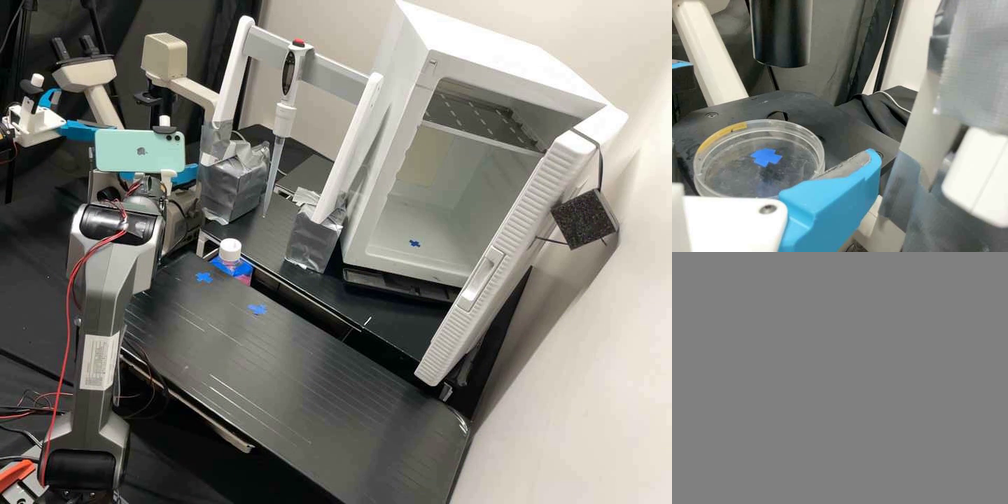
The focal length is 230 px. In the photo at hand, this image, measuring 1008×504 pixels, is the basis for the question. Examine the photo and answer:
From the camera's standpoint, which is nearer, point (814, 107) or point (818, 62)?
point (814, 107)

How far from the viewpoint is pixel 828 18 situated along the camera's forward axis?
2.909 ft

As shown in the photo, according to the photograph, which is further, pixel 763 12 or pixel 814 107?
pixel 814 107

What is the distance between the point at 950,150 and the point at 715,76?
0.941ft

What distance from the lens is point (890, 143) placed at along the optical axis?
25.2cm

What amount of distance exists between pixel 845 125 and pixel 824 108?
4.5 cm

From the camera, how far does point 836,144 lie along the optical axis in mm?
240

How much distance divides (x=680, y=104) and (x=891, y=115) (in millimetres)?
742

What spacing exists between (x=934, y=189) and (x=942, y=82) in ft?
0.17

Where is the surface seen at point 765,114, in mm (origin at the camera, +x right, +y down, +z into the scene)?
(-89, -12, 268)

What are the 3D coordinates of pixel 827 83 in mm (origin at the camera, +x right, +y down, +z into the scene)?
(-67, -190, 1013)

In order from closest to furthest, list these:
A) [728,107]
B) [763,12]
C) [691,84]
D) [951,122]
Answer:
[951,122] < [763,12] < [691,84] < [728,107]

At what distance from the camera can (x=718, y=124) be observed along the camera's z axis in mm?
242

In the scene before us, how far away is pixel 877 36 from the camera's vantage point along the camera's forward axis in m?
0.98

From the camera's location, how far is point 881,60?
3.293 feet

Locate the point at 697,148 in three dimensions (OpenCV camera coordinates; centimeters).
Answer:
(-12.9, 2.0, 20.6)

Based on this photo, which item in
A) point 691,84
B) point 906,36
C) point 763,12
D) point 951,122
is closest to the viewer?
point 951,122

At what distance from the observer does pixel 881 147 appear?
0.24 m

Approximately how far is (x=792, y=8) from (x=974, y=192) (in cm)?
16.1

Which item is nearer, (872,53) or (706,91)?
(706,91)

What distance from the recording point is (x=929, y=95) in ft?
0.32

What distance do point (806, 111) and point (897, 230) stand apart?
0.19m

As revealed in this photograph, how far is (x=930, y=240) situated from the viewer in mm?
108
